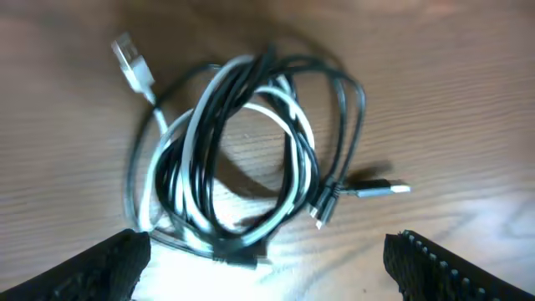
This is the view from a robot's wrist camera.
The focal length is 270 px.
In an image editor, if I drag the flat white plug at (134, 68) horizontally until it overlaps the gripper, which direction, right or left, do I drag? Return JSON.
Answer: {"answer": "right"}
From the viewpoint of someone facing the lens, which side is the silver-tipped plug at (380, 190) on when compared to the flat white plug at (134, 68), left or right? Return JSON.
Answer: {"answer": "left"}
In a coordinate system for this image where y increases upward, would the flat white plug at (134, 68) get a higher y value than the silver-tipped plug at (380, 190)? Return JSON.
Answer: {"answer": "yes"}
